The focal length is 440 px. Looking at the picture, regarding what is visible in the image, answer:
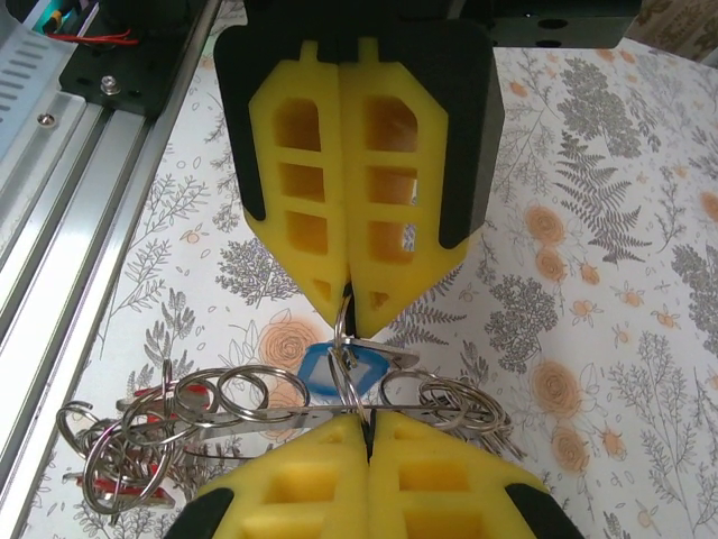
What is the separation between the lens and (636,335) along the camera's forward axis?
0.36m

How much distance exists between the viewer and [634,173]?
46.2 centimetres

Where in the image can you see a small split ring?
(350, 357)

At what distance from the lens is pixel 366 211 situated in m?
0.09

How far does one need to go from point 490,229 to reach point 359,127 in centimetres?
31.2

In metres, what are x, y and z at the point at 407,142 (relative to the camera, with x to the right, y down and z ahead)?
(0.009, -0.025, 0.085)

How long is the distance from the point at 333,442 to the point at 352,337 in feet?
0.11

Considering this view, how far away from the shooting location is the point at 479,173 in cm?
7.8

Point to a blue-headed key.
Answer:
(327,370)

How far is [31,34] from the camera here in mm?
336

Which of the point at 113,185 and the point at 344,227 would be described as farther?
the point at 113,185

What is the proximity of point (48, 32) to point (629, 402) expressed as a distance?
532 millimetres

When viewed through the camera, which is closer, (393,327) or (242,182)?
(242,182)

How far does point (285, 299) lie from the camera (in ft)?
0.97

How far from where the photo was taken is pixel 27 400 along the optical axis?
0.23 meters

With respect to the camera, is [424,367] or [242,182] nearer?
[242,182]

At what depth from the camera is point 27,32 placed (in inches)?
13.19

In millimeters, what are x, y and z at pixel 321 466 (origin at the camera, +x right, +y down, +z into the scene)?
(-7, 32, 71)

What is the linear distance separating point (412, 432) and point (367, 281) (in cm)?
3.3
